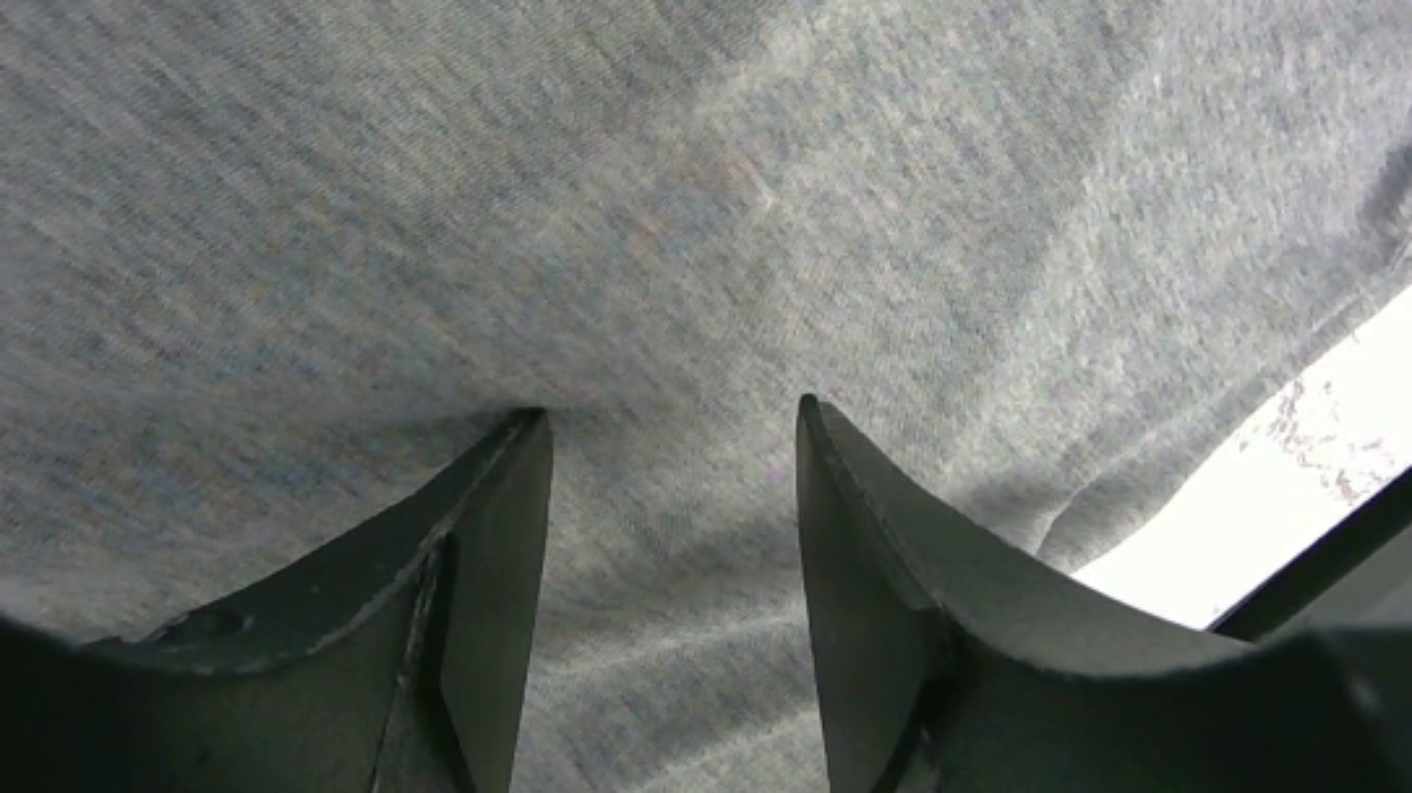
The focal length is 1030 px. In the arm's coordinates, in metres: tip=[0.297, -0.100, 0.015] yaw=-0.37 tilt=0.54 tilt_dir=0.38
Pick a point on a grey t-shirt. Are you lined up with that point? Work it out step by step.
Grey t-shirt: pixel (351, 63)
Spot straight below the gripper: (641, 399)
Error right in the image ≈ -0.034 m
Error up in the image ≈ 0.058 m
Image right, in the arm's axes = (cos(yaw), sin(yaw)) = (cos(-0.37), sin(-0.37)) = (0.932, -0.362)
Image up, in the arm's axes = (-sin(yaw), cos(yaw)) = (0.362, 0.932)
Move = error right × image right + error up × image up = -0.034 × (0.932, -0.362) + 0.058 × (0.362, 0.932) = (-0.011, 0.066) m
New position = tip + move = (0.297, -0.100) + (-0.011, 0.066) = (0.286, -0.034) m
Distance to move = √((-0.011)² + 0.066²) = 0.067 m
Lined up (within 0.02 m)? 0.067 ≥ 0.02, so no
